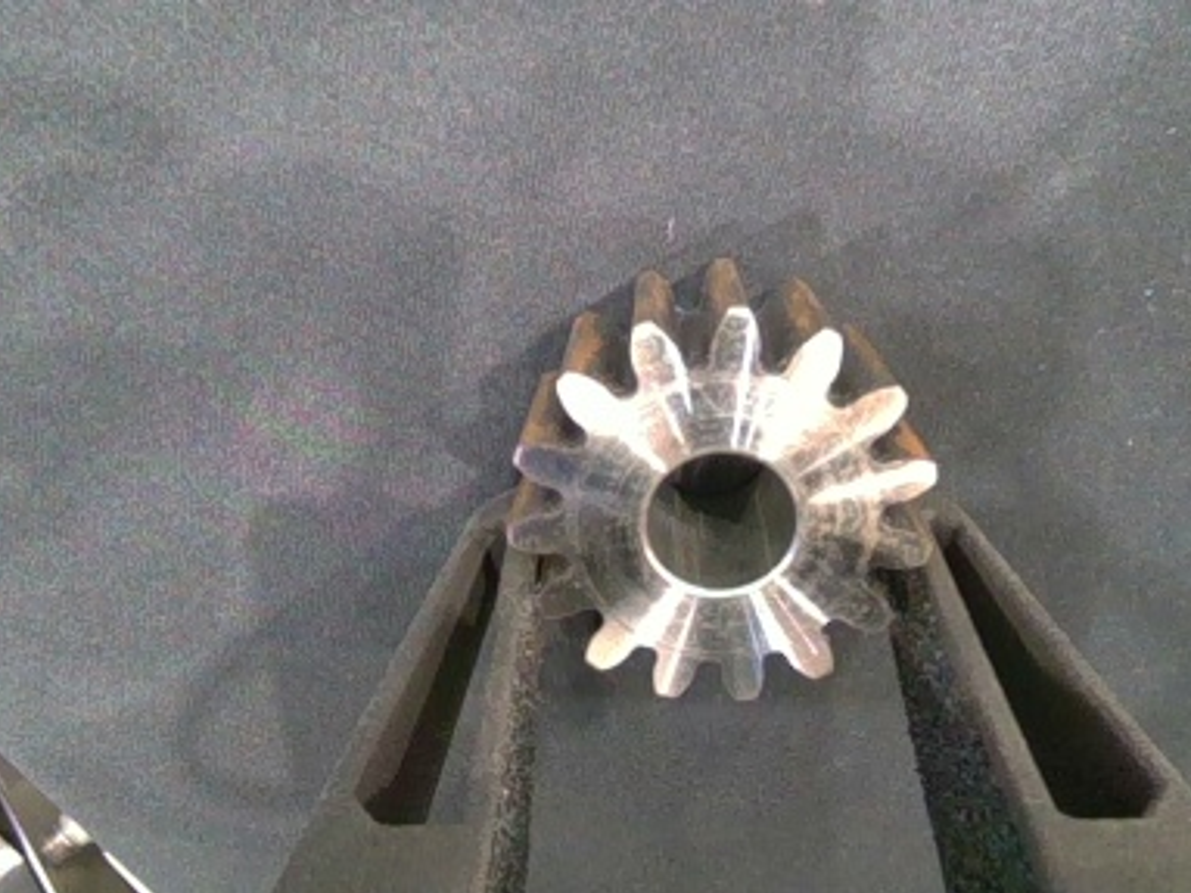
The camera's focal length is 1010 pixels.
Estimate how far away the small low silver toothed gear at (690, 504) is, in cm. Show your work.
True size ≈ 4.0 cm
Endpoints: (561, 593), (882, 373)
Apparent size = sqrt((882 - 561)^2 + (593 - 373)^2) = 389 px
Depth = focal length * true size / apparent size = 1010 * 4.0 / 389 = 10.4 cm
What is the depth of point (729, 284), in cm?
10.4
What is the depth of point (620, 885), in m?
0.151
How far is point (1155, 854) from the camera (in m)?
0.072
